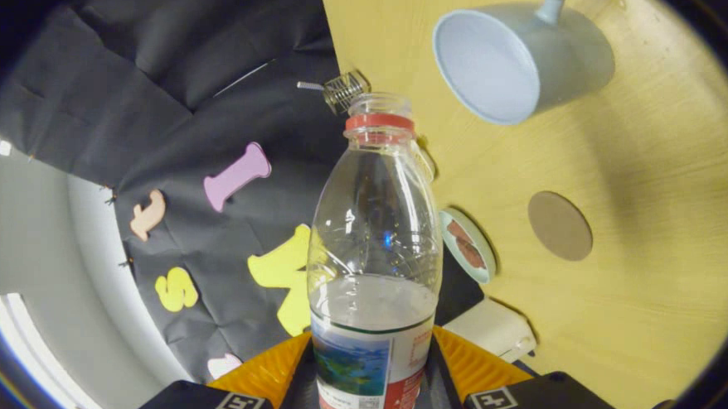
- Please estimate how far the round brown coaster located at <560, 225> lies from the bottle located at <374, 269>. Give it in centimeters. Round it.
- approximately 39 centimeters
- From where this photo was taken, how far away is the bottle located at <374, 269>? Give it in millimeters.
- approximately 98 millimeters
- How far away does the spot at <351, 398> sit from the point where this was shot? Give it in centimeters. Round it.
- approximately 9 centimeters
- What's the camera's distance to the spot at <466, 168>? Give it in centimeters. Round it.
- approximately 54 centimeters
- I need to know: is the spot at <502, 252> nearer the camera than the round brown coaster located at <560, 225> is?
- no
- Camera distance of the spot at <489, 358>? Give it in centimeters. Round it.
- approximately 9 centimeters
